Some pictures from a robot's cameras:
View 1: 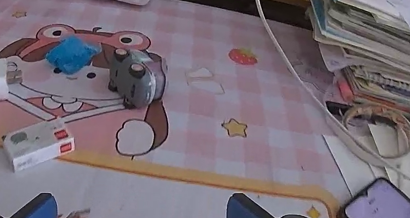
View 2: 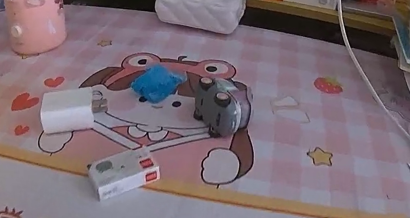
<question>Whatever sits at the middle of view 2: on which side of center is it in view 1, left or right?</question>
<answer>left</answer>
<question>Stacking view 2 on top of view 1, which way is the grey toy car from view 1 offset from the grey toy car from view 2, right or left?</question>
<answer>left</answer>
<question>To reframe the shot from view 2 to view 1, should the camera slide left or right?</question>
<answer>right</answer>
